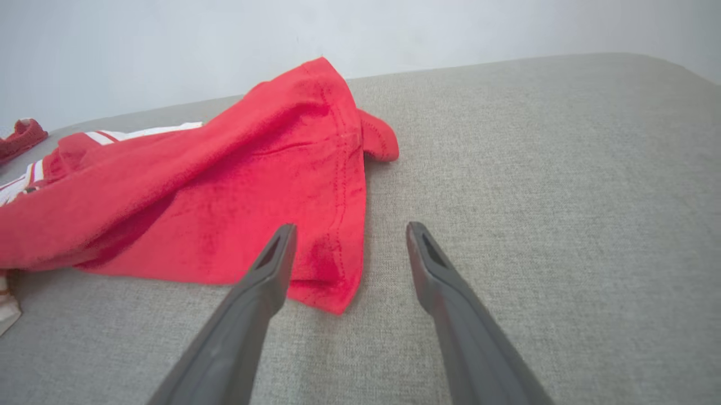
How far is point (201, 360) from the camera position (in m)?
0.058

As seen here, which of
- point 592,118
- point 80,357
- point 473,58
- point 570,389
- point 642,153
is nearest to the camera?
point 570,389

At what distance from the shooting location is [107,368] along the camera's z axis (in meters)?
0.139

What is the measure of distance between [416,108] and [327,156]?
0.408ft

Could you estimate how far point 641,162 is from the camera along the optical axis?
16.9 centimetres

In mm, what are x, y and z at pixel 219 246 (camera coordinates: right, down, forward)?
(-88, 14, 166)

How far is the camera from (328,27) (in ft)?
1.509

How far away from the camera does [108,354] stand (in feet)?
0.470

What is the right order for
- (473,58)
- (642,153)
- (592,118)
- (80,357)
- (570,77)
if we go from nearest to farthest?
(80,357)
(642,153)
(592,118)
(570,77)
(473,58)

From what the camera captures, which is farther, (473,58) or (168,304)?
(473,58)

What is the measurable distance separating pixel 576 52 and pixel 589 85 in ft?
0.935

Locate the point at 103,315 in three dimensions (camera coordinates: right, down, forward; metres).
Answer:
(-0.159, 0.056, 0.159)

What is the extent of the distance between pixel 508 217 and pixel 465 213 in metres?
0.023

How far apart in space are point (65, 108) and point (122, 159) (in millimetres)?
768

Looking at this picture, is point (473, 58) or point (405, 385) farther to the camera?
point (473, 58)

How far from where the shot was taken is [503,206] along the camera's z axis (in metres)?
0.161

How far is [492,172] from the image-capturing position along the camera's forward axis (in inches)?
7.09

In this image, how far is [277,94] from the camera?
0.184 m

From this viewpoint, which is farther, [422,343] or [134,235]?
[134,235]

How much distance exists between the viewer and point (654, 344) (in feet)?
0.341

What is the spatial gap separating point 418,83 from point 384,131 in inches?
5.88

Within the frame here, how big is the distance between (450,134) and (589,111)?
116mm

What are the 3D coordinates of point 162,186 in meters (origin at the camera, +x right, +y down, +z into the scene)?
(-0.122, -0.023, 0.164)
